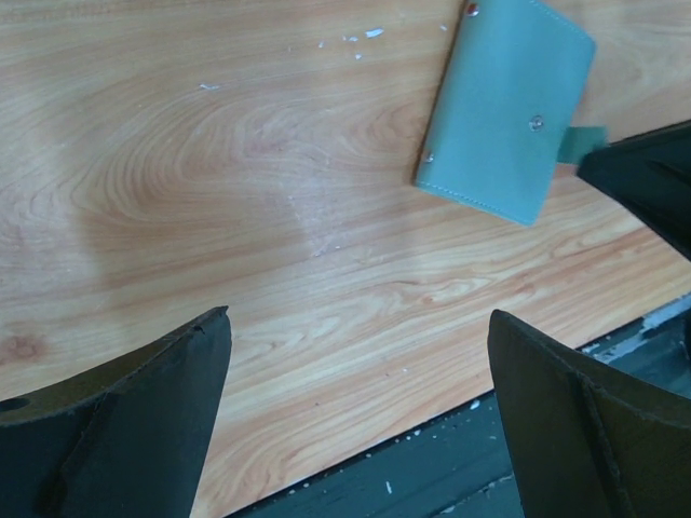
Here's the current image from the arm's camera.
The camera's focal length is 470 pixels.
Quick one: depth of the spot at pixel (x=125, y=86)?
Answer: 17.9 cm
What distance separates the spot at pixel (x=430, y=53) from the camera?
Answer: 22.6 cm
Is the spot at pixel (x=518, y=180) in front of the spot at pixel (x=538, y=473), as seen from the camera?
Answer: No
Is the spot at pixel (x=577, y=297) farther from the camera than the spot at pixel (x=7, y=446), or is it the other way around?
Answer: The spot at pixel (x=577, y=297)
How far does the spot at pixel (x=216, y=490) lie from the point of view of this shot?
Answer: 22.8 cm
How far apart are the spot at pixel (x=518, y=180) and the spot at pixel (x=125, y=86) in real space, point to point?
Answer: 18.8 cm
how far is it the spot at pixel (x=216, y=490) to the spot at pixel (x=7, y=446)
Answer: 19.6 cm
